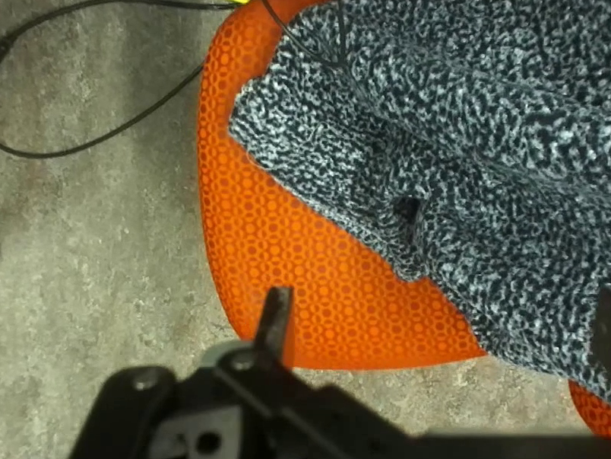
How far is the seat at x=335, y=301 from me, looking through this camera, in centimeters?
Approximately 75.4cm
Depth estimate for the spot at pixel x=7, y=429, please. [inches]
Approximately 53.8in
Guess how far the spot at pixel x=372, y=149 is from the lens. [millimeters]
Approximately 665mm
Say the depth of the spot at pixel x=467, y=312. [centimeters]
Approximately 62.4cm
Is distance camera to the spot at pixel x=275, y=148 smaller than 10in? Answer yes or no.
No
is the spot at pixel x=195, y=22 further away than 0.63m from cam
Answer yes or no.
Yes
